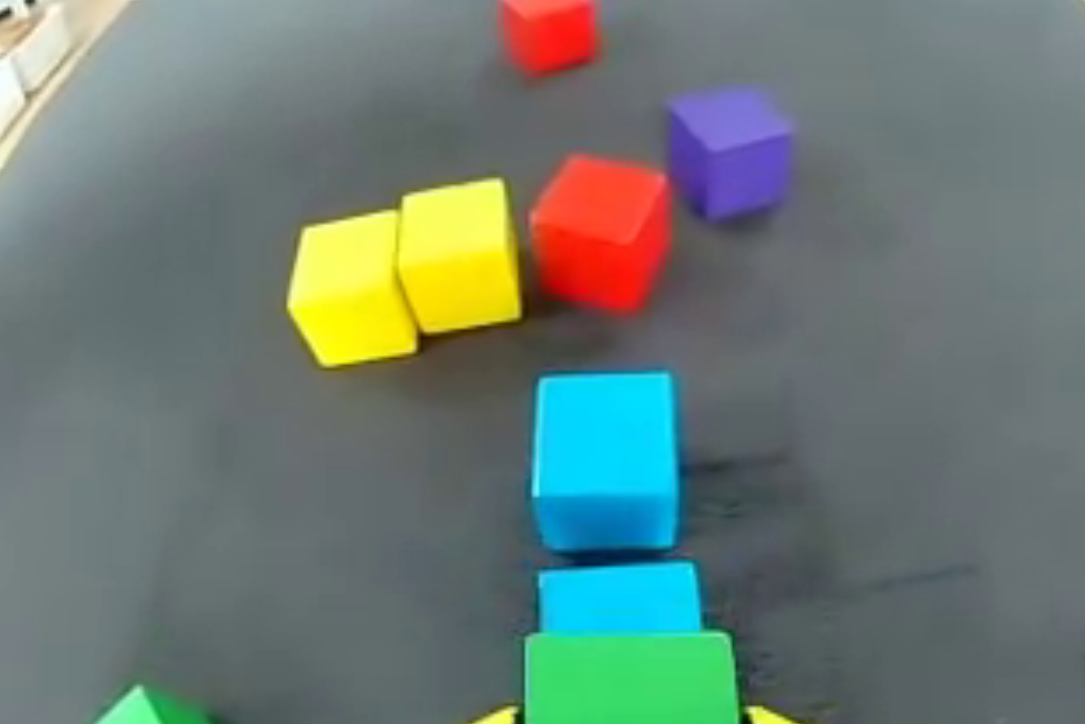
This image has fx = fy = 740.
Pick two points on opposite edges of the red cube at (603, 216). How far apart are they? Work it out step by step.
True size ≈ 4.2 cm
Edge pixels: (588, 303), (613, 162)
Size in the image = √((613 - 588)² + (303 - 162)²) = 143 px
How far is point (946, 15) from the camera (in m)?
0.321
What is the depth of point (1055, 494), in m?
0.181
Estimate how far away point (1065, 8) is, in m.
0.345
